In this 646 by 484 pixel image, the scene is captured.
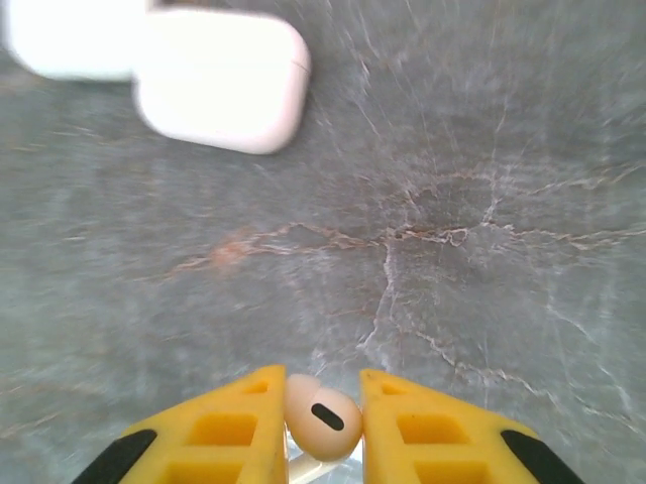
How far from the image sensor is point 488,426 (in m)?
0.06

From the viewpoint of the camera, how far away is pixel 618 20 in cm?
11.9

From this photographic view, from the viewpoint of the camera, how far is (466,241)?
133mm

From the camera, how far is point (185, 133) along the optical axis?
0.452ft

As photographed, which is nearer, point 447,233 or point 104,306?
point 447,233

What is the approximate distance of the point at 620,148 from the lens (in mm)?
121

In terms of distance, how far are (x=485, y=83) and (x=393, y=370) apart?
103mm

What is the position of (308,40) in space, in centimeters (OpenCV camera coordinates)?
(-0.7, -7.1, 14.0)

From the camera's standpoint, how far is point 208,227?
15.4 cm

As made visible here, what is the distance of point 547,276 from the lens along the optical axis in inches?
5.03

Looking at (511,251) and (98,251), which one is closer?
(511,251)

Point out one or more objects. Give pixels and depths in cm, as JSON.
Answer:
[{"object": "white earbud", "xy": [323, 411], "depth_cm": 8.3}]

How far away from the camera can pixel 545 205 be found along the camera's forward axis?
12.7 cm

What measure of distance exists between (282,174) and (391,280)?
0.06 meters

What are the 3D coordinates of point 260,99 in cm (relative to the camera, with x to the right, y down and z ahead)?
(-2.1, -4.5, 12.6)

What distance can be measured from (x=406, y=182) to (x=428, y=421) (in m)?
0.08

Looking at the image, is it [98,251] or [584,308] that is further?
[98,251]
